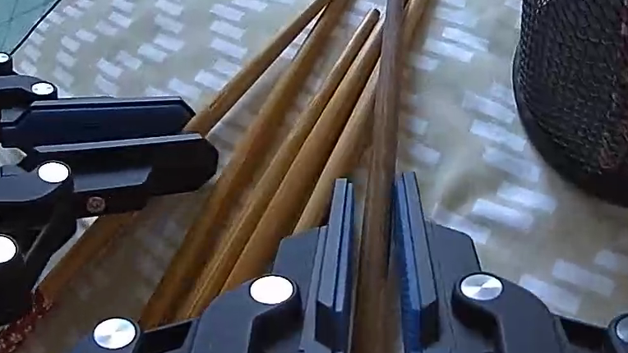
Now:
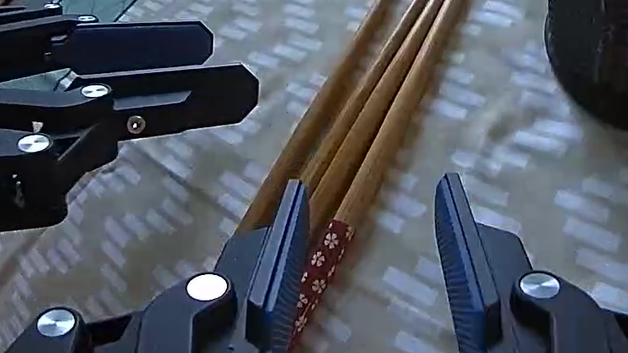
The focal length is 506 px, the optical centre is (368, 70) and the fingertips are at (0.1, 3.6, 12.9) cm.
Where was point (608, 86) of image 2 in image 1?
[589, 148]
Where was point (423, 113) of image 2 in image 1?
[366, 169]
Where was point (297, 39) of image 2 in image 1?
[222, 65]
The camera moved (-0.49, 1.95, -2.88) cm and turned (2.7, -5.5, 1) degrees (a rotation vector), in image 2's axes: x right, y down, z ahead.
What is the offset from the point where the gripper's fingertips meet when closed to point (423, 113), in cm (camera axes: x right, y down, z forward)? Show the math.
In image 1: (366, 169)
Lens distortion: small
Corrected for the turn = (366, 169) rotated by (-2.7, 5.5, -1) degrees = (417, 194)
Parallax in y = 194 - 113 = 81 px
Pixels from centre = 194 - 70 = 124 px
Depth = (focal length · move down - pixels from centre · move ahead) / parallax = (506 · 1.95 - 124 · (-2.88)) / 81 = (986.7 - (-357.12)) / 81 = 1343.82 / 81 = 16.6 cm
Right of the camera = (x - centre x) · depth / focal length = (423 - 368) · 16.6 / 506 = 1.8 cm
Down from the camera = (y - centre y) · depth / focal length = (113 - 70) · 16.6 / 506 = 1.4 cm
Offset = (right, down, depth) - fingertips = (1.8, 1.4, 16.6) - (0.1, 3.6, 12.9) = (1.7, -2.2, 3.7) cm
Would closing now pinch that exact spot? no
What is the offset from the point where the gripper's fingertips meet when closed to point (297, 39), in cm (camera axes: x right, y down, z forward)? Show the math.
In image 1: (222, 65)
Lens distortion: small
Corrected for the turn = (222, 65) rotated by (-2.7, 5.5, -1) degrees = (273, 91)
Parallax in y = 91 - 39 = 52 px
Pixels from centre = 91 - 70 = 21 px
Depth = (focal length · move down - pixels from centre · move ahead) / parallax = (506 · 1.95 - 21 · (-2.88)) / 52 = (986.7 - (-60.48)) / 52 = 1047.18 / 52 = 20.1 cm
Right of the camera = (x - centre x) · depth / focal length = (297 - 368) · 20.1 / 506 = -2.8 cm
Down from the camera = (y - centre y) · depth / focal length = (39 - 70) · 20.1 / 506 = -1.2 cm
Offset = (right, down, depth) - fingertips = (-2.8, -1.2, 20.1) - (0.1, 3.6, 12.9) = (-2.9, -4.8, 7.2) cm
Would closing now pinch that exact spot? no
